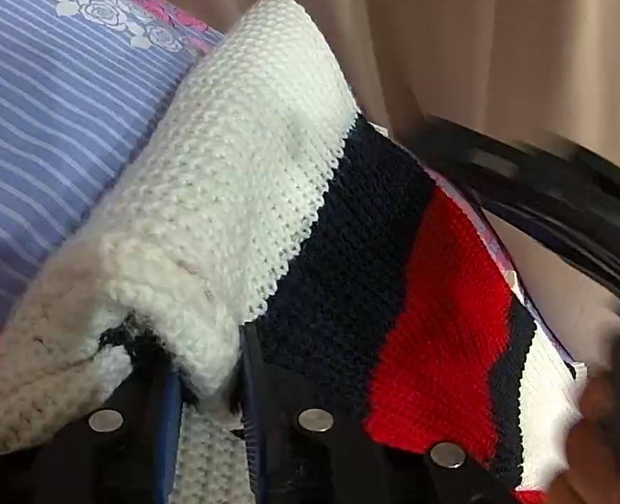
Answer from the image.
the point at x=524, y=140 depth estimate - 317 mm
larger camera distance the point at x=150, y=382 or the point at x=32, y=23 - the point at x=32, y=23
the point at x=317, y=34 depth (from camera) - 195 mm
the point at x=59, y=269 depth - 87 mm
